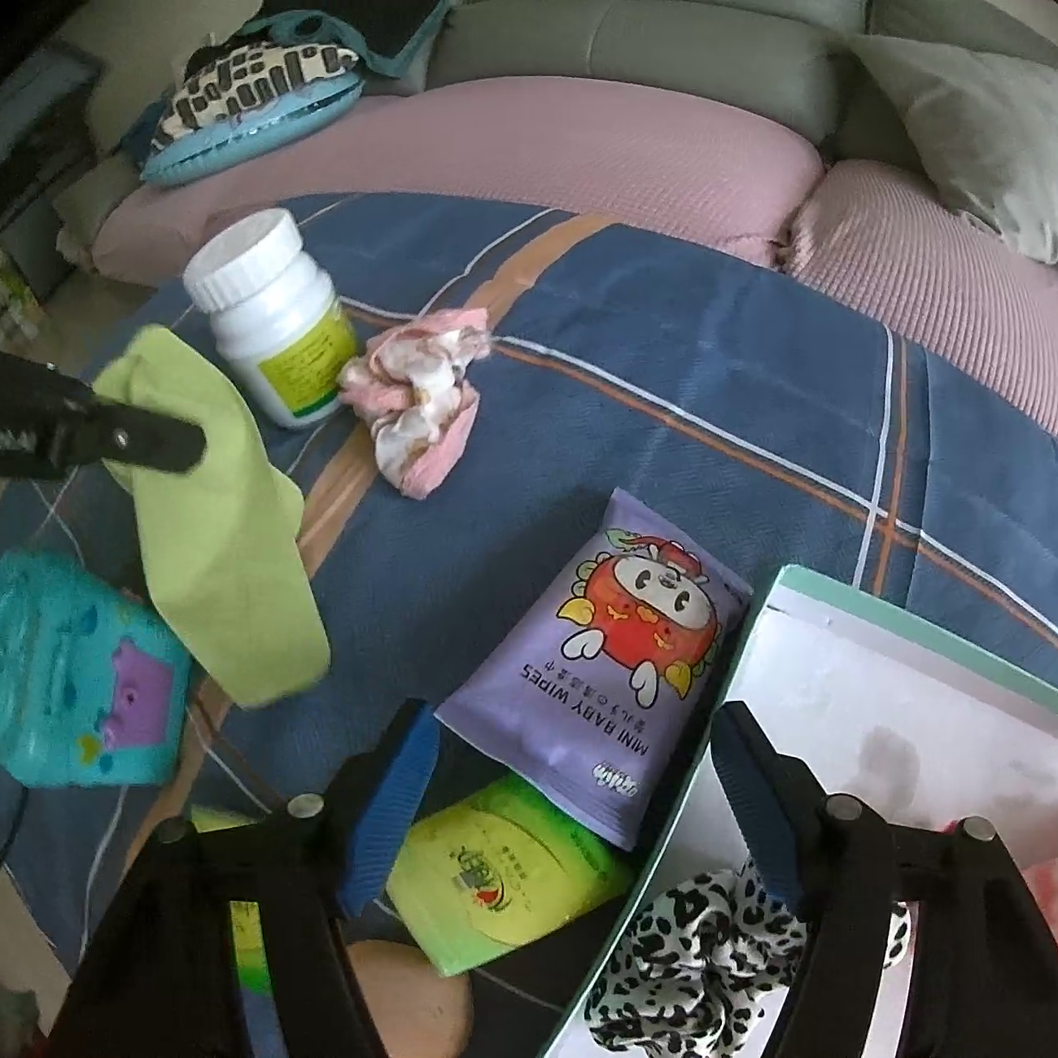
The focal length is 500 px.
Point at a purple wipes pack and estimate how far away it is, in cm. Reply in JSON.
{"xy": [611, 652], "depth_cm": 13.2}
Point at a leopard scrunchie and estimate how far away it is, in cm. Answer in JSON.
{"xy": [692, 961], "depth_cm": 9.8}
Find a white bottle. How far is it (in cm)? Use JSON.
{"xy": [277, 318], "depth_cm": 15.2}
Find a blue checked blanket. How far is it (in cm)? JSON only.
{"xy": [725, 489], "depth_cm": 18.3}
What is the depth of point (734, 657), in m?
0.137
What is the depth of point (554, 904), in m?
0.112
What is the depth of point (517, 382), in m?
0.203
